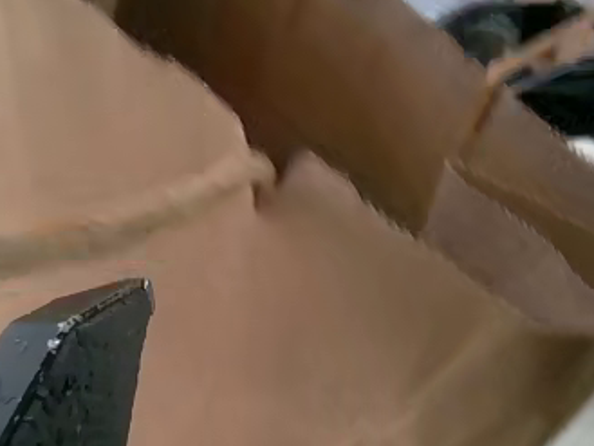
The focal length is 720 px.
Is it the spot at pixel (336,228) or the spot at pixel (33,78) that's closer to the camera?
The spot at pixel (336,228).

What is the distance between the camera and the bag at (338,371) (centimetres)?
13.8 centimetres.

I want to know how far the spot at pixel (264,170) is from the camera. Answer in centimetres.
13.6 centimetres.

